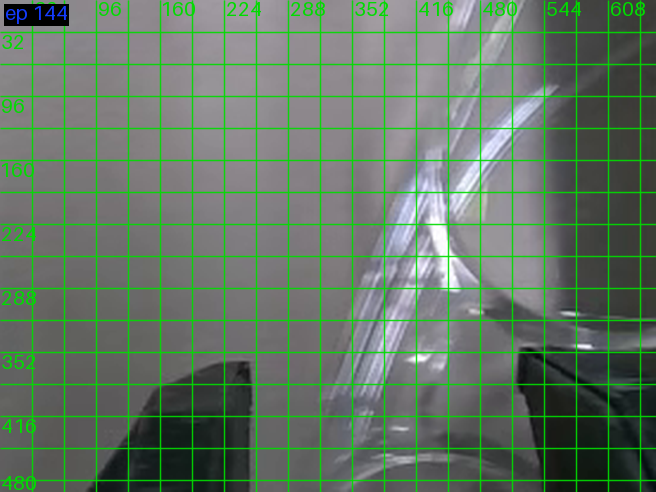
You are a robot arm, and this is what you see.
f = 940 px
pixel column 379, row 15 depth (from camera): 5.9 in.
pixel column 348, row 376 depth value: 5.5 in.
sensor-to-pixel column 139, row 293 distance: 5.6 in.
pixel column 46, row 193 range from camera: 5.3 in.
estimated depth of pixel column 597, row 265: 5.1 in.
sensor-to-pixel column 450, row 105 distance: 5.6 in.
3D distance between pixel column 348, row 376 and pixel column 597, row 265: 1.5 in.
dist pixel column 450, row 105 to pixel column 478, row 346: 1.4 in.
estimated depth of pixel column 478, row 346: 5.2 in.
